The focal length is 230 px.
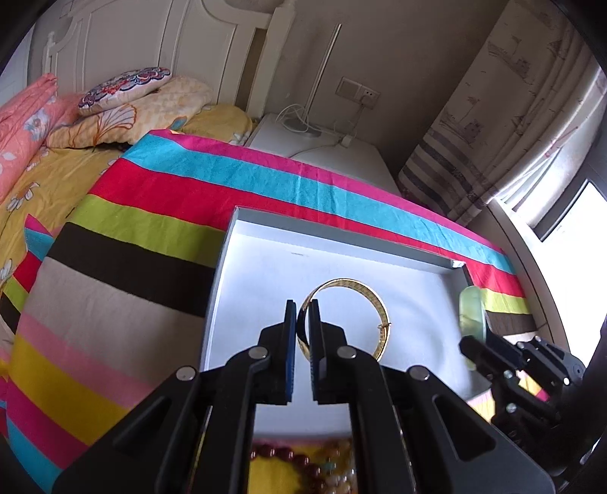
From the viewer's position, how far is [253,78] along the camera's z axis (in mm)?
713

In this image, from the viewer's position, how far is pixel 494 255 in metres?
0.402

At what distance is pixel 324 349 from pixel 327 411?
9.5 cm

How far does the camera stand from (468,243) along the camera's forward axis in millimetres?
378

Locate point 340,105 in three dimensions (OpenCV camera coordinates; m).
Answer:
(0.158, -0.606, 0.840)

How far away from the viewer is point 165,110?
1.743ft

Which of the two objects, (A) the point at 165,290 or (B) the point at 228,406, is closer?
(B) the point at 228,406

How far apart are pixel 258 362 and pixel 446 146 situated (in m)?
0.851

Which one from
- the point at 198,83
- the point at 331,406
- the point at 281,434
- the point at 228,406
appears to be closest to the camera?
the point at 228,406

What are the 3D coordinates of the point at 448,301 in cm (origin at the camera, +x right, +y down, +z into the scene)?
(18.4, 6.5, 24.8)

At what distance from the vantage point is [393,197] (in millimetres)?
370

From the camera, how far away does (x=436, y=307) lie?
0.235 meters

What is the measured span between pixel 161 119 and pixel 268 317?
26.48 inches

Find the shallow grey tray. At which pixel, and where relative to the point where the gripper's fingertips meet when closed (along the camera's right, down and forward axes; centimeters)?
(342, 232), offset (3.8, -5.2, 9.1)

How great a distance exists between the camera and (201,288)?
171 mm

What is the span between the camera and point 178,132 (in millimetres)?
611

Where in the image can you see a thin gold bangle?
(376, 303)

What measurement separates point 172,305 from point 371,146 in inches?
40.65

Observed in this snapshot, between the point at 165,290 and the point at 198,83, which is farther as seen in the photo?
the point at 198,83
